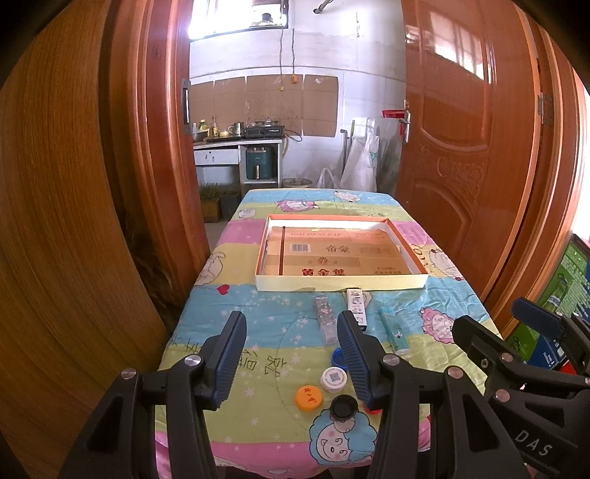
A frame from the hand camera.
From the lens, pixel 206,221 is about 2.01 m away.
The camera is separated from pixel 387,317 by 0.30 m.
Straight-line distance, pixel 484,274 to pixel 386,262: 0.46 m.
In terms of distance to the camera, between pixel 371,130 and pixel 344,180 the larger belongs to pixel 371,130.
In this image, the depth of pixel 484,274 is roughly 0.54 m.
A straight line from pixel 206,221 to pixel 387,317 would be 2.00 m long.
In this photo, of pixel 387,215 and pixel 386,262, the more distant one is pixel 387,215.
